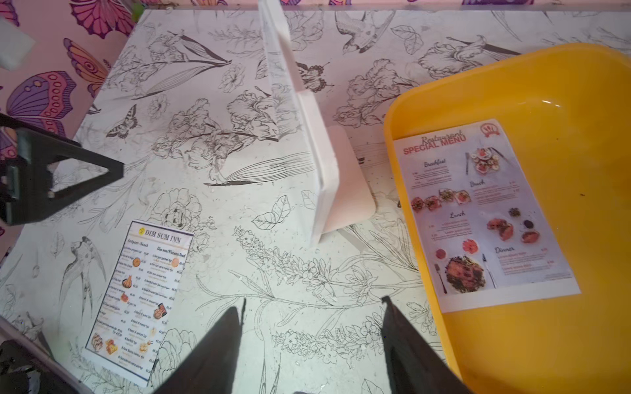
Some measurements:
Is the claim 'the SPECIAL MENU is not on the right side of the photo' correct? no
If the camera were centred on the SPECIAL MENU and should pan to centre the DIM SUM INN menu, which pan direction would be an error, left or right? right
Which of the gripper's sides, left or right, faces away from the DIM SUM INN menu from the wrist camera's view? right
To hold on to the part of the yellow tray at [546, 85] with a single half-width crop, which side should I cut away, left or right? left
